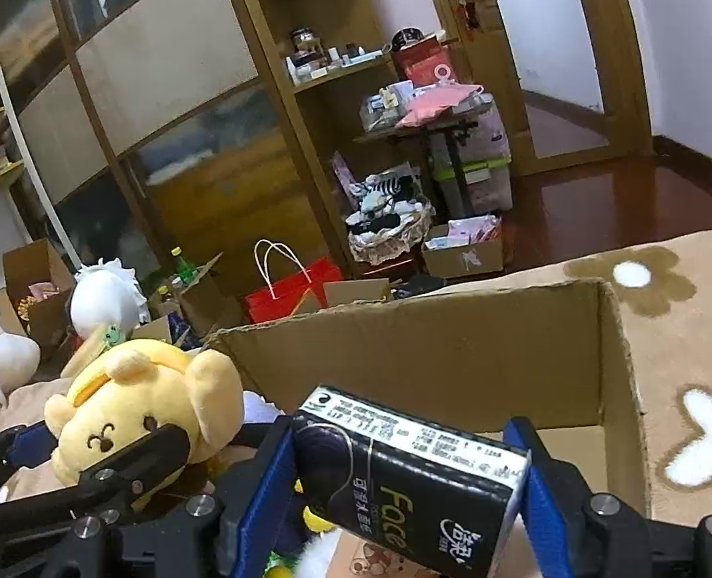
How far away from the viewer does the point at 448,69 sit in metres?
1.427

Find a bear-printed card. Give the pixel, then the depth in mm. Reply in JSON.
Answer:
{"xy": [384, 563], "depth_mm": 142}

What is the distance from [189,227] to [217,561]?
161.0 centimetres

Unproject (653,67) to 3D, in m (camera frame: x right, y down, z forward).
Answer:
(1.364, -1.110, 1.370)

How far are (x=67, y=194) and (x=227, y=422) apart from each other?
176.8 cm

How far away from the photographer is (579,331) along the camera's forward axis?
0.174 m

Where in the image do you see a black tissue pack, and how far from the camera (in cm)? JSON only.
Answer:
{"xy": [411, 489], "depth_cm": 9.3}

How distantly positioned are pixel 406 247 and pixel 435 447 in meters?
1.159

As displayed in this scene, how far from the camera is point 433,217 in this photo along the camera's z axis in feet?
4.475

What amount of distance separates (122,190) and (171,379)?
149.1 cm

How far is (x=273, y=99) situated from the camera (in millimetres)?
1167

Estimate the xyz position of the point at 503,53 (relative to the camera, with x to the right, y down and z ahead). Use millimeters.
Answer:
(603, -1042, 1503)

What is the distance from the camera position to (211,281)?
4.074 ft

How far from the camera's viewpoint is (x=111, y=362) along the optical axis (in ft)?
0.508

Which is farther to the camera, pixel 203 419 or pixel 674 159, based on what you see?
pixel 674 159

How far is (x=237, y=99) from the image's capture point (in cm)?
127.8

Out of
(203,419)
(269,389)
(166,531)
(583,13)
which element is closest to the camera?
(166,531)

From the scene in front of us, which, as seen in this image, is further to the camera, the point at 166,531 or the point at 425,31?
the point at 425,31

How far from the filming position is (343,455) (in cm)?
10.1
